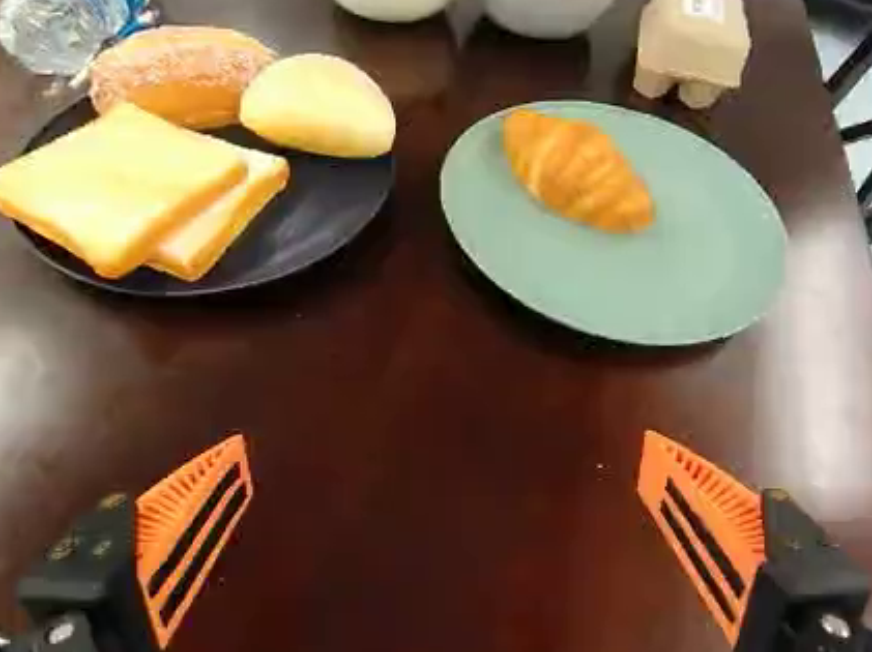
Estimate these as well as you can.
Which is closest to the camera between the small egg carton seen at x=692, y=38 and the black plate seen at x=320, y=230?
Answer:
The black plate.
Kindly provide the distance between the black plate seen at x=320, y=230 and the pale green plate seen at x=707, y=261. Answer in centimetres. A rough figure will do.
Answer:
28 centimetres.
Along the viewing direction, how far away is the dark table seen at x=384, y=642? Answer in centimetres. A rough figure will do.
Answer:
21 centimetres.
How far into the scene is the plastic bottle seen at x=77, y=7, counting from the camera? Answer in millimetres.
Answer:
398 millimetres.
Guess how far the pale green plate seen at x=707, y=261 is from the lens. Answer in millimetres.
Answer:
354 millimetres.
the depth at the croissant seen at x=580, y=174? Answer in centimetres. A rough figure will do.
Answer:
35 centimetres.
